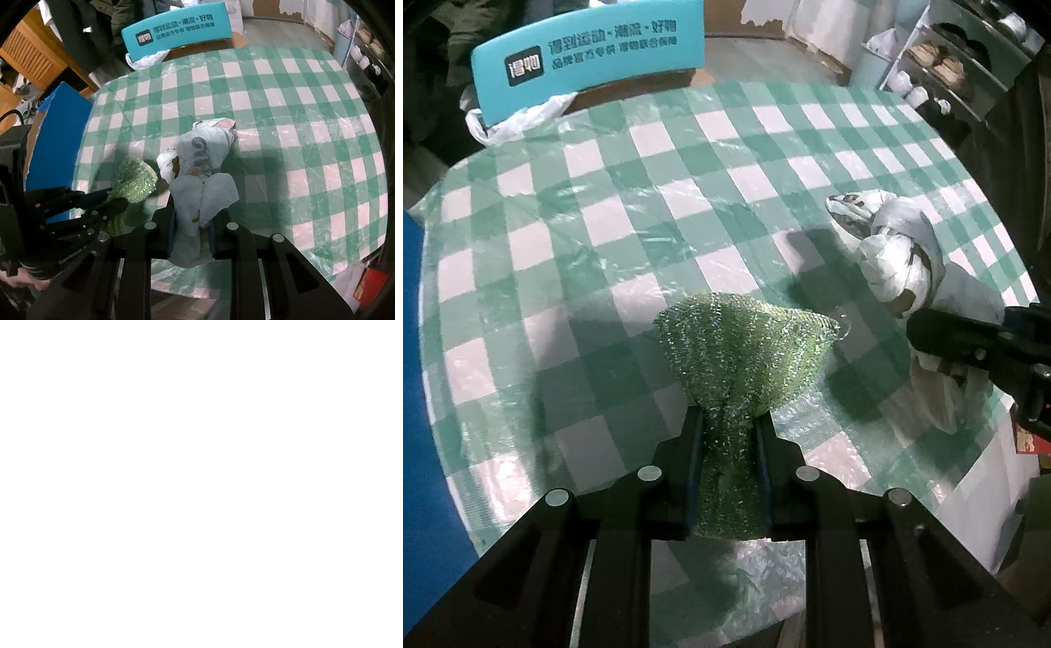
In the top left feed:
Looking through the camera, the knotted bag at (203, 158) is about 4.3 inches away.
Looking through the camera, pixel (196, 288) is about 5.0 inches away.
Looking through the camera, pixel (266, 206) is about 6.4 inches away.
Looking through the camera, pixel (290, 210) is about 5.9 inches away.
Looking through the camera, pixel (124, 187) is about 6.4 inches away.
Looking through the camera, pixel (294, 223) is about 5.5 inches away.
